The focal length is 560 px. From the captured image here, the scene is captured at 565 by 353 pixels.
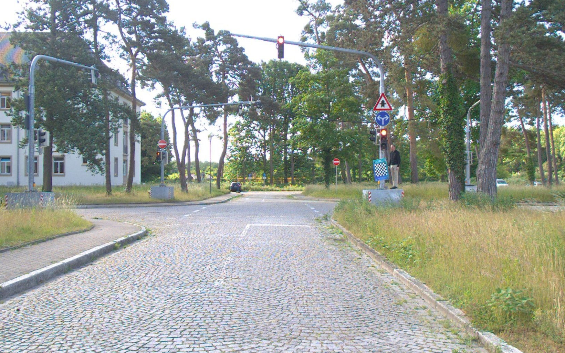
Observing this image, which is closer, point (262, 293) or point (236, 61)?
point (262, 293)

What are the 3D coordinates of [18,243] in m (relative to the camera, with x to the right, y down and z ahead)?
(-5.76, 1.39, 12.14)

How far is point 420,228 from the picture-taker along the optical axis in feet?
31.0

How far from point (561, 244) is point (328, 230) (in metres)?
10.2

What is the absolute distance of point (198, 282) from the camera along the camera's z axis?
849cm

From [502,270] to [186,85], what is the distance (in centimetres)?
3882

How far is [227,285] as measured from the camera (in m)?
8.26

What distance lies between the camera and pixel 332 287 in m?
8.27

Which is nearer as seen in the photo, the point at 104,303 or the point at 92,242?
the point at 104,303

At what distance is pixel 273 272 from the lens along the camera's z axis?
9363 millimetres

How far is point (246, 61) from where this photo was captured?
64631 mm

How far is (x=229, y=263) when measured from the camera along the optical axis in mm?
10282

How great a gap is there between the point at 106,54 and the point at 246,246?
31.0 m

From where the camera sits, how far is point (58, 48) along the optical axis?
36.4 meters

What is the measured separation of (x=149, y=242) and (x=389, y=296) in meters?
9.03

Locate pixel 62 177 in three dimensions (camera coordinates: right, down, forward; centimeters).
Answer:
(-2475, 7, 6261)

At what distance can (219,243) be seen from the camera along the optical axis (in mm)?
13743

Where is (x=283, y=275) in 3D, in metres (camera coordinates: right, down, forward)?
(0.02, 1.57, 9.24)

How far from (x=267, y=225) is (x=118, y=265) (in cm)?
909

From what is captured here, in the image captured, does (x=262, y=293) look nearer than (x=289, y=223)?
Yes

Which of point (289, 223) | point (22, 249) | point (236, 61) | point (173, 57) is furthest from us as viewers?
point (236, 61)

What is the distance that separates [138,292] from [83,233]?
8.81m

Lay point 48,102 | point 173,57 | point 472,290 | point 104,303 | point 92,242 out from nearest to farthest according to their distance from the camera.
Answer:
point 472,290 < point 104,303 < point 92,242 < point 48,102 < point 173,57
